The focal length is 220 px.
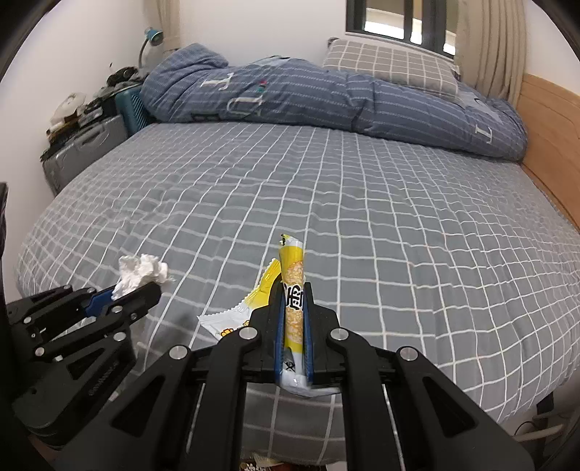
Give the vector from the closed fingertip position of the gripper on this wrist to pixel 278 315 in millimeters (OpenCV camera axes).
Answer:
(-8, -5, -45)

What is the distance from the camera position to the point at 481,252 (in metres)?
0.30

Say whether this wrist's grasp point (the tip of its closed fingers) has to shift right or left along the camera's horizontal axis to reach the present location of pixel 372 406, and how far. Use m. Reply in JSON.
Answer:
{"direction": "right", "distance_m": 0.018}

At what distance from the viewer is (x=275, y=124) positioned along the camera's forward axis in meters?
0.76

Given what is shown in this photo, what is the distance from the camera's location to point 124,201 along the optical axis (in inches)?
15.07

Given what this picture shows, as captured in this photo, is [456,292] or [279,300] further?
[456,292]

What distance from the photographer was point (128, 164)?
0.54m

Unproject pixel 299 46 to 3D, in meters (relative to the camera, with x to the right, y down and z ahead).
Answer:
(0.021, -1.022, 0.885)

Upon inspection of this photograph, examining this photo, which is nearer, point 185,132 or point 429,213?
point 429,213

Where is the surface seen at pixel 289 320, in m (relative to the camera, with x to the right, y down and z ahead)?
(-0.003, 0.036, 0.091)

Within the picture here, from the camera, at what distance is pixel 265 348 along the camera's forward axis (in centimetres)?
6.9

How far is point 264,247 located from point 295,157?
1.060 ft

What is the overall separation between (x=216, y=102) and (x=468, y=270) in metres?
0.95

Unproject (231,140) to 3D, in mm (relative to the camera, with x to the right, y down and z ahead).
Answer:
(-206, -307, 648)

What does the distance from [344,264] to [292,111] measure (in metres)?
0.64

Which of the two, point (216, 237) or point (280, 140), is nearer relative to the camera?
point (216, 237)

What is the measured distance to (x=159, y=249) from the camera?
0.939 ft

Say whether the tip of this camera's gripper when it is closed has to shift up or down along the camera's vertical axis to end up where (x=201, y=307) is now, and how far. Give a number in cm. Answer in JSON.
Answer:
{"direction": "down", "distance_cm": 4.5}

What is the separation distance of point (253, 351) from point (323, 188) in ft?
1.24

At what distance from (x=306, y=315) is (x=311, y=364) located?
25mm

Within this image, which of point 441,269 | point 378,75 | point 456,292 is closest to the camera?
point 456,292

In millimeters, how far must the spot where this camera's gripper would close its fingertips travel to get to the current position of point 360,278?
159

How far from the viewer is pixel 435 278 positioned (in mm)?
264

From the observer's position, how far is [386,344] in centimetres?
19.4

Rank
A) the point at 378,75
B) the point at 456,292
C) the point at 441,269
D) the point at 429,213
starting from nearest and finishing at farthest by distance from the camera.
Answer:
the point at 456,292, the point at 441,269, the point at 429,213, the point at 378,75

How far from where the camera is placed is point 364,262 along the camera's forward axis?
0.28 meters

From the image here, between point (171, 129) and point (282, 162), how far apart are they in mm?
645
